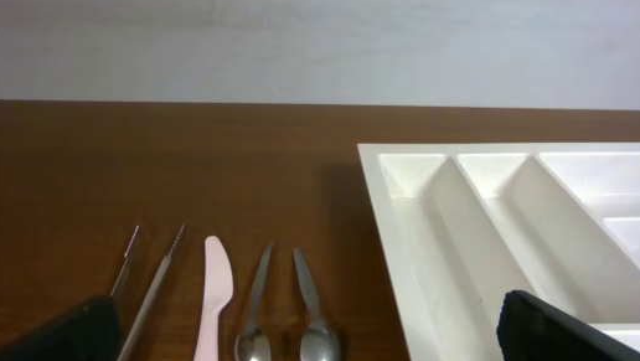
Q1. camera to pixel (340, 222) distance pls
(a) 20.3 centimeters
(b) 38.5 centimeters
(c) 5.7 centimeters
(d) 10.7 centimeters
A1. b

Q2. Estimate the depth separation of pixel (535, 112) relative to pixel (247, 329).
(a) 125.8 centimeters
(b) 64.9 centimeters
(c) 33.5 centimeters
(d) 17.3 centimeters
A2. c

Q3. Can you tell if pixel (15, 120) is more than 30 centimeters away from the camera?
(a) Yes
(b) No
A3. a

Q4. From the camera, how far is pixel (268, 267)?
(a) 64.6 centimeters
(b) 33.5 centimeters
A4. b

Q5. Of pixel (605, 344) and pixel (564, 190), which has the smaller depth?
(a) pixel (564, 190)
(b) pixel (605, 344)
A5. b

